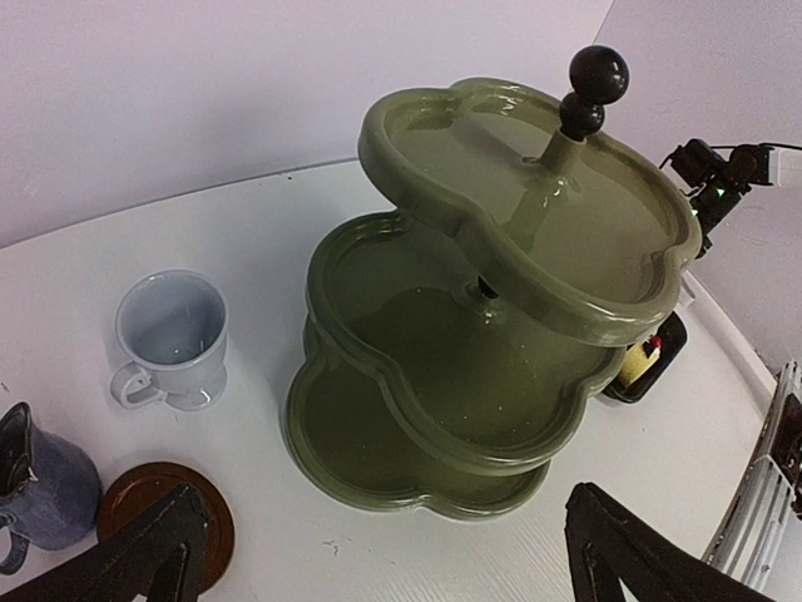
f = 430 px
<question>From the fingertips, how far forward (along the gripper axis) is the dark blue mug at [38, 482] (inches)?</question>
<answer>2.4 in</answer>
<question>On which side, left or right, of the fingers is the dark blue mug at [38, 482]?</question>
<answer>left</answer>
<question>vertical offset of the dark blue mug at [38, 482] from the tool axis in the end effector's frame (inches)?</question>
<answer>down: 4.2 in</answer>
